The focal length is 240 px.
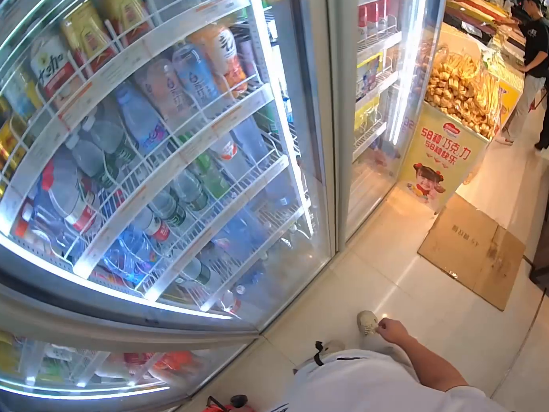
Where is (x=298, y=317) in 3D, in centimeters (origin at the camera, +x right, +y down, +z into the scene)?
(13.5, 72.7, 147.0)

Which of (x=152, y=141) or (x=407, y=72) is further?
(x=407, y=72)

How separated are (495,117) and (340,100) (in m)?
0.945

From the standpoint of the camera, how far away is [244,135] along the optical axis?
0.655 meters

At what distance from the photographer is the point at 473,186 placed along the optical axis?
5.429 ft

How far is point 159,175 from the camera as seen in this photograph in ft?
1.505

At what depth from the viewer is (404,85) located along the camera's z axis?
2.992 ft

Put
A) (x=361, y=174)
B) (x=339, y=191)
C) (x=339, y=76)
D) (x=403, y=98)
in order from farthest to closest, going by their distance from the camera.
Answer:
(x=361, y=174) → (x=403, y=98) → (x=339, y=191) → (x=339, y=76)

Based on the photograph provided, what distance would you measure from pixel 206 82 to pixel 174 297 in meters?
0.872

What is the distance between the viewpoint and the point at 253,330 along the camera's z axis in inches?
47.24

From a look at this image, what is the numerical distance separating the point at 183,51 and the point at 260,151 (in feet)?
1.259

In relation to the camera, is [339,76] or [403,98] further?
[403,98]

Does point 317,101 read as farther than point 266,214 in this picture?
No

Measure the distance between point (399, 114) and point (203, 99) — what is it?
1019mm

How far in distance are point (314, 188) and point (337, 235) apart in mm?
402

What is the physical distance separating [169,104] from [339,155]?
442 mm

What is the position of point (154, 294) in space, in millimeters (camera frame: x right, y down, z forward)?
(-387, 273, 666)

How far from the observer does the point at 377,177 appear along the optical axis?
147.5 centimetres

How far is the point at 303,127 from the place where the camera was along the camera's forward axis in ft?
1.776

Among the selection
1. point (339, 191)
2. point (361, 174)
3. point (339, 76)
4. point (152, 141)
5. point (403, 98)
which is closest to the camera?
point (339, 76)

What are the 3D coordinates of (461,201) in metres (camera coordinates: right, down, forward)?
(1.325, -0.025, 1.369)

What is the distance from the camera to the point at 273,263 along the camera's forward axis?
3.886ft

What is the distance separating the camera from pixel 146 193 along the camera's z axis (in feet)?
1.509
